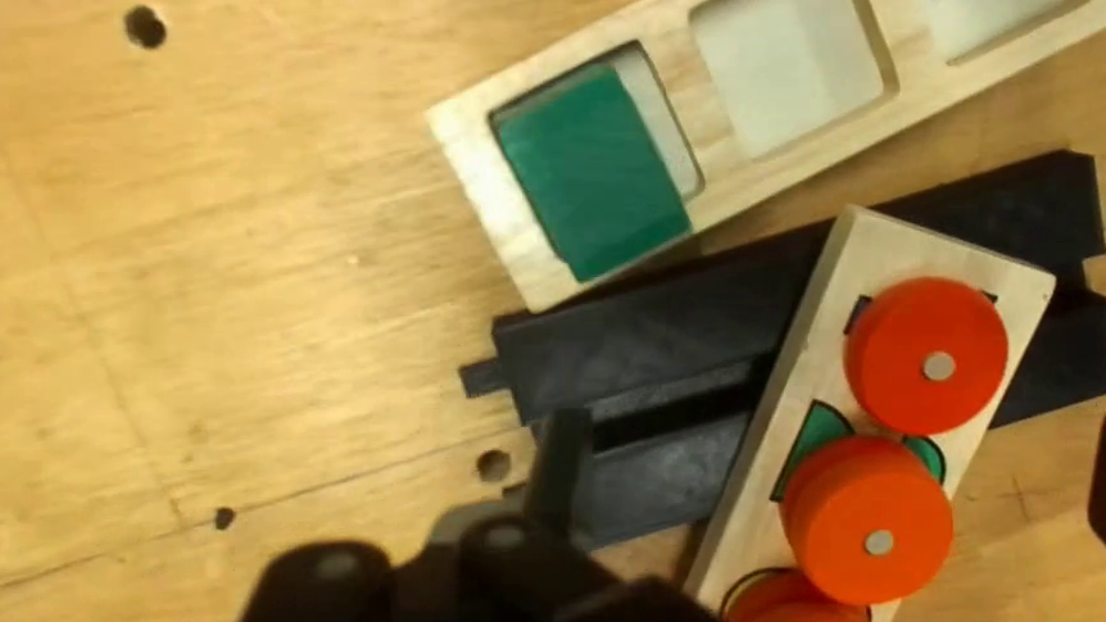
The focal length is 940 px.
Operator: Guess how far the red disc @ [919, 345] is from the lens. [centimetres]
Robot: 21 cm, roughly.
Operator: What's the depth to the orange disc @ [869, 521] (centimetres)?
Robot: I'd say 21 cm.
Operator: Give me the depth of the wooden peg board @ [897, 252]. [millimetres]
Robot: Roughly 214 mm.
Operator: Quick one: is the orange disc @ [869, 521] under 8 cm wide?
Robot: Yes
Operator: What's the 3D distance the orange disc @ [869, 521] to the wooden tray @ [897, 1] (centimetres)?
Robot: Somewhere around 12 cm.
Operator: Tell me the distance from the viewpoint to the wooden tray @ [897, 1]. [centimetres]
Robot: That's 22 cm.
